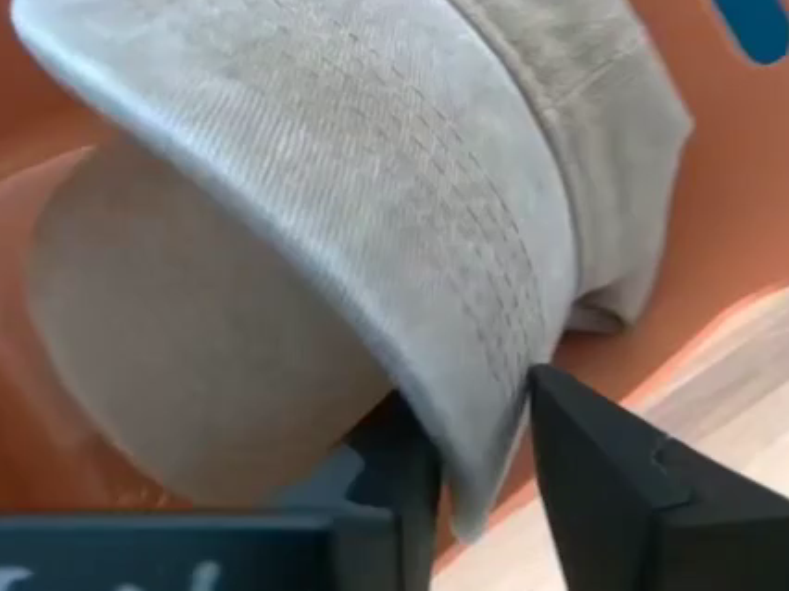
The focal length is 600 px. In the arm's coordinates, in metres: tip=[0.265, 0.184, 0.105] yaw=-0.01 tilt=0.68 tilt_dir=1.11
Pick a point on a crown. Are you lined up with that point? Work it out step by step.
Crown: at (180, 343)
Spot straight below the gripper: (489, 396)
Error right in the picture ≈ -0.055 m
Error up in the picture ≈ 0.012 m
Picture right, in the arm's axes = (cos(yaw), sin(yaw)) = (cos(-0.01), sin(-0.01)) = (1.000, -0.010)
Picture up, in the arm's axes = (-sin(yaw), cos(yaw)) = (0.010, 1.000)
Move = error right × picture right + error up × picture up = -0.055 × (1.000, -0.010) + 0.012 × (0.010, 1.000) = (-0.055, 0.013) m
Goal = tip + move = (0.265, 0.184) + (-0.055, 0.013) = (0.210, 0.197) m
Distance to move = √((-0.055)² + 0.013²) = 0.057 m
Lined up (within 0.02 m)? 0.057 ≥ 0.02, so no
